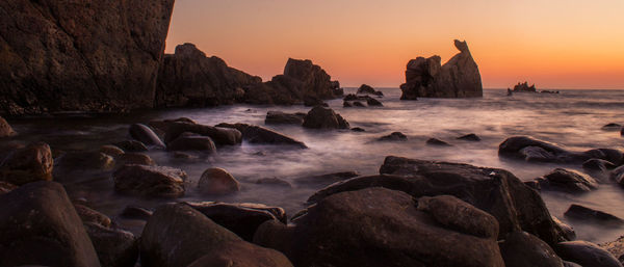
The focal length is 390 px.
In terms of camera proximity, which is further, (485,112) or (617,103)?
(617,103)

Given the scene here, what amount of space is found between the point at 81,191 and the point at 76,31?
11707 mm

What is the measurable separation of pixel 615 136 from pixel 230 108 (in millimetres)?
19030

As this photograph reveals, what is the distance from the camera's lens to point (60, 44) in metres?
13.1

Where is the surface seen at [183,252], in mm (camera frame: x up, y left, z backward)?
(-629, 676, -2076)

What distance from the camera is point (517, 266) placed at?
7.34 ft

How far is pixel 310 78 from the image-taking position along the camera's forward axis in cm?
4447

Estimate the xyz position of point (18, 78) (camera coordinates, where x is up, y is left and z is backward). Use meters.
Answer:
(1.69, 9.01, -12.10)

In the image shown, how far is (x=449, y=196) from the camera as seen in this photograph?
91.9 inches

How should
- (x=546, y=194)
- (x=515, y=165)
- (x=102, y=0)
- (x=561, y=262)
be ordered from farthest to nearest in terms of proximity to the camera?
(x=102, y=0) > (x=515, y=165) > (x=546, y=194) > (x=561, y=262)

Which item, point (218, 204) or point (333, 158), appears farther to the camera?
point (333, 158)

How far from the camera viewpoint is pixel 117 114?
1517cm

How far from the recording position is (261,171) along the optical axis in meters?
5.72

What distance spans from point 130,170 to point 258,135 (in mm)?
4515

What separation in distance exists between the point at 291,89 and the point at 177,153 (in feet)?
92.1

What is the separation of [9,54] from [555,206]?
1427 centimetres

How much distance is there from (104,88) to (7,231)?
48.9ft

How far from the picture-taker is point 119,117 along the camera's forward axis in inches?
551

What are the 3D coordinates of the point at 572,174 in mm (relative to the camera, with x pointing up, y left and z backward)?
(-504, -3240, -4906)

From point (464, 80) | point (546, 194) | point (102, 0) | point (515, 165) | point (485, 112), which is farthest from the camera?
point (464, 80)

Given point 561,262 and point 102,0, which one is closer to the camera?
point 561,262

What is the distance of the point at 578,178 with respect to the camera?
4.82m

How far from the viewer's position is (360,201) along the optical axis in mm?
2240
